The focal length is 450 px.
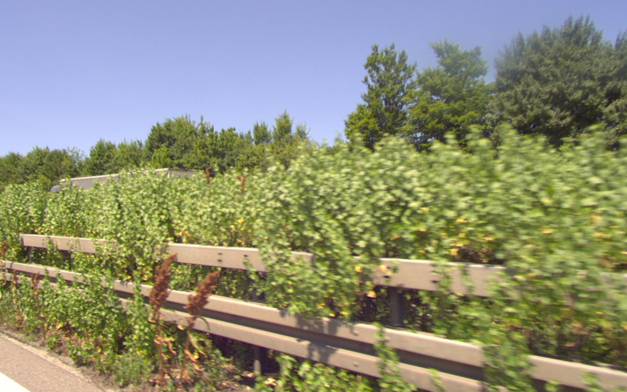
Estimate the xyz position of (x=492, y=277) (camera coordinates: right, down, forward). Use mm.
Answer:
(988, 440, 2559)

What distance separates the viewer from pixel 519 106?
24101mm

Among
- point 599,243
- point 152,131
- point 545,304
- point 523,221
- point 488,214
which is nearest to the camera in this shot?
point 599,243

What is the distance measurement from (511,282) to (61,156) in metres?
76.1

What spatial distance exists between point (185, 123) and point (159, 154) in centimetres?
422

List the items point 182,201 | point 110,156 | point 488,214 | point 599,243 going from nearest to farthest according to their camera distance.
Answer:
point 599,243 < point 488,214 < point 182,201 < point 110,156

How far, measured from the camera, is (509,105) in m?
24.7

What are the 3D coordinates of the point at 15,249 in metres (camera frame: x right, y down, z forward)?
(-4.76, 0.83, 6.72)

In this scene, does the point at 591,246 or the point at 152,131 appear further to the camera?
the point at 152,131

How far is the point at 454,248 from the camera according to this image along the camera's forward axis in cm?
280

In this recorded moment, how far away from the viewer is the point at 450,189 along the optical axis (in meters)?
2.80

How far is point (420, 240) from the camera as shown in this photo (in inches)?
117

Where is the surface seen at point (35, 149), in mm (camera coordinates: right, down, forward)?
(-43868, -7154, 66930)

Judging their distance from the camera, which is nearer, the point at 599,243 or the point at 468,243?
the point at 599,243

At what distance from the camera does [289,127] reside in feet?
125

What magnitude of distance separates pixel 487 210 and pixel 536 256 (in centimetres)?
36

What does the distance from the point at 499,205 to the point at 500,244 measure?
1.01 feet

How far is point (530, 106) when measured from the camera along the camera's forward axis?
23859 mm

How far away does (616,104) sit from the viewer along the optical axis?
73.4ft

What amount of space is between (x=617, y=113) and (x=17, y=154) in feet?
278

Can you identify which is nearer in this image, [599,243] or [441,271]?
[599,243]

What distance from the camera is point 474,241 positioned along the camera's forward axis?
9.11ft

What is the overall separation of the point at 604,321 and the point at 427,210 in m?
1.12
